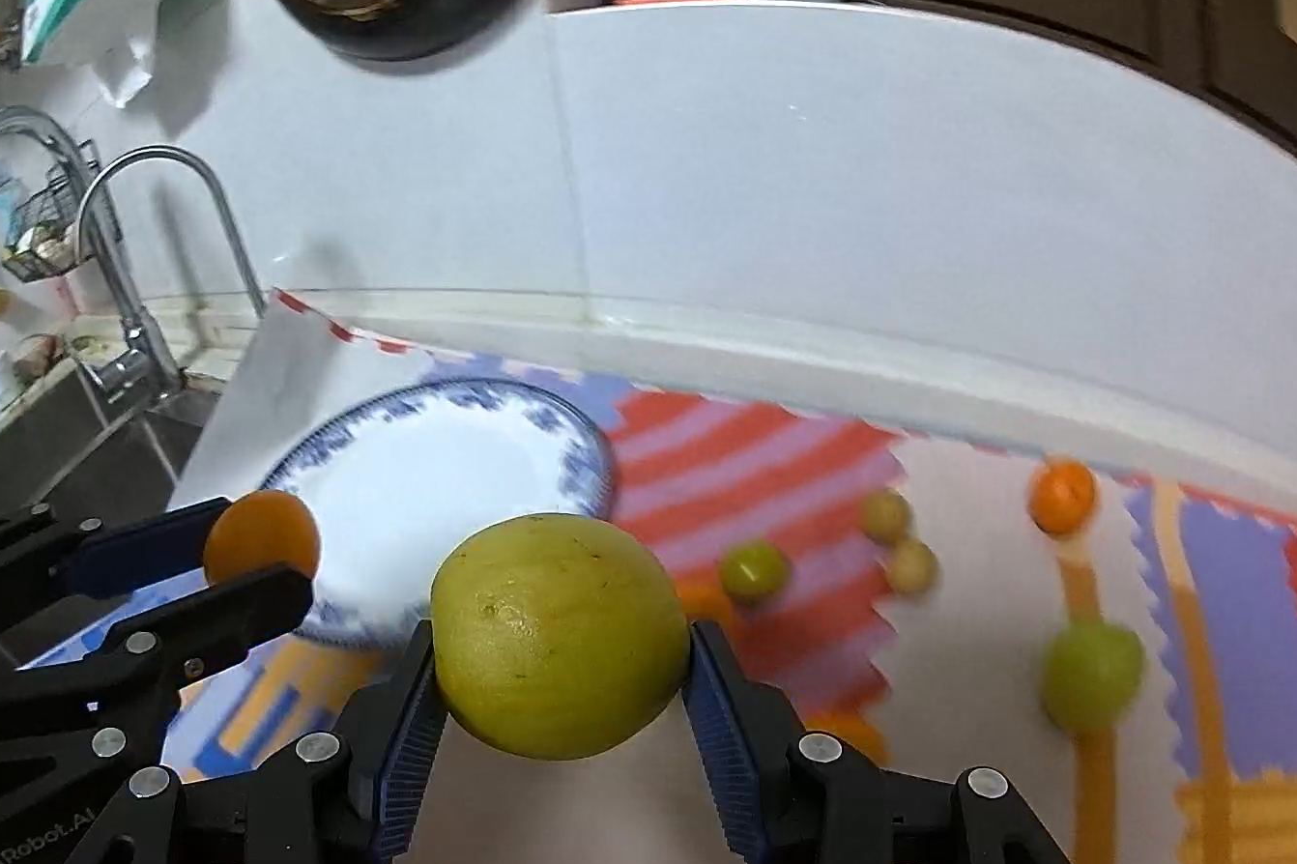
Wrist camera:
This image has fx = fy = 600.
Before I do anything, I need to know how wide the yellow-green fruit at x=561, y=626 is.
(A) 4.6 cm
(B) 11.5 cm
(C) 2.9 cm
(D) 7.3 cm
A

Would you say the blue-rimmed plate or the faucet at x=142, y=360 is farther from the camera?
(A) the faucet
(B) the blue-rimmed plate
A

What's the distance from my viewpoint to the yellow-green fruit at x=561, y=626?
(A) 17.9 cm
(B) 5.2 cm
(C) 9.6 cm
C

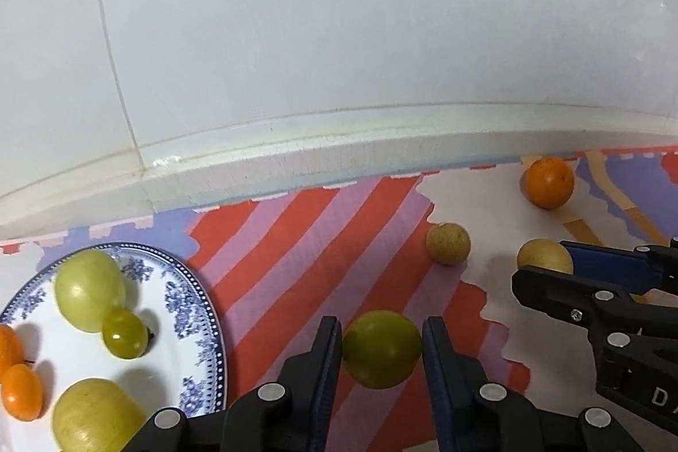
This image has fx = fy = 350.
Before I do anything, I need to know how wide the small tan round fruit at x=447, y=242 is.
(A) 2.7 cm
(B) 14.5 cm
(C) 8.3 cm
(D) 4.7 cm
A

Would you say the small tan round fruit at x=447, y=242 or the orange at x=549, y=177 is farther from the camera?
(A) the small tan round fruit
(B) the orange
B

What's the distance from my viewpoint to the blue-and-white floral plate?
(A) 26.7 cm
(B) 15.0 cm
B

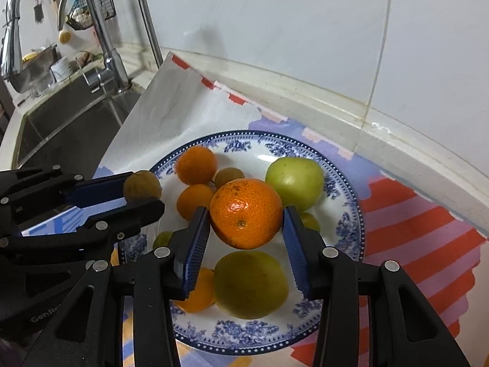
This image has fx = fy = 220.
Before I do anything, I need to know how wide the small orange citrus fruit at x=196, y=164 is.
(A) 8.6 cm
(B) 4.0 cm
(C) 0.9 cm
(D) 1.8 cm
B

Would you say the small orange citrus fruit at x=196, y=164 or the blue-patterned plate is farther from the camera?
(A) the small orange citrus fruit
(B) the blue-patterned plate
A

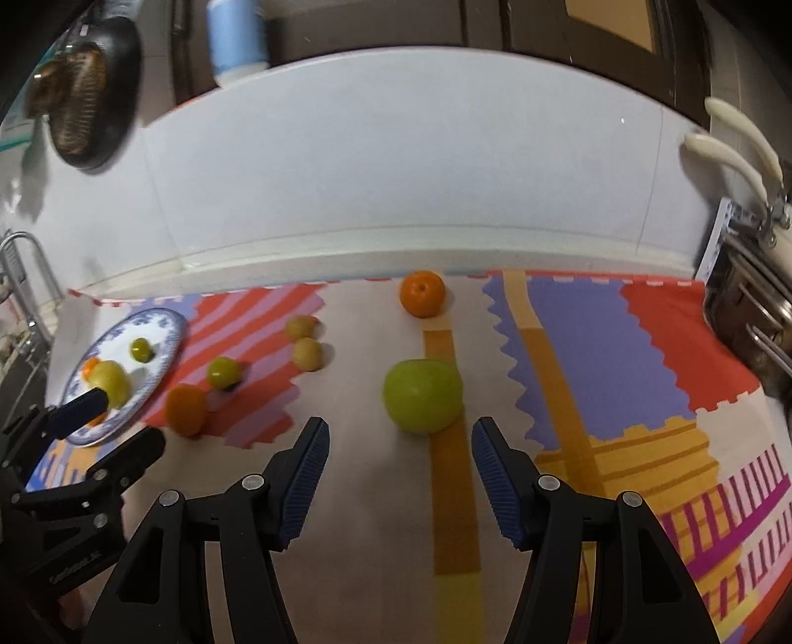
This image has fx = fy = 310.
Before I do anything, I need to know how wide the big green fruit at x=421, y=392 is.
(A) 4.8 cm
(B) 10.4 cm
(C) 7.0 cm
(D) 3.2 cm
A

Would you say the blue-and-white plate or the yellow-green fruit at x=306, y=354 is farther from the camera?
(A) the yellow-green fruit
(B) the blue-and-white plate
B

